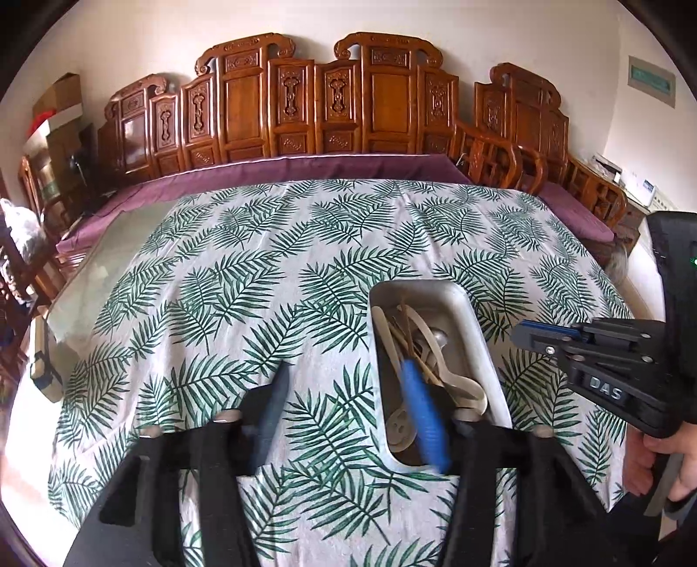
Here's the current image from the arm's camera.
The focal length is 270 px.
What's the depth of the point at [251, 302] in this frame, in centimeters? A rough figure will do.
36 cm

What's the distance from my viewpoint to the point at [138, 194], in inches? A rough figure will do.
38 in

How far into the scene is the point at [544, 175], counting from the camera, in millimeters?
681 mm

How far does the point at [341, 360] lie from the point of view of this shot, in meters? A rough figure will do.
0.30 m

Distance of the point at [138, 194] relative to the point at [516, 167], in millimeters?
1634 mm

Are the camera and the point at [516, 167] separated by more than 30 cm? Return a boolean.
true

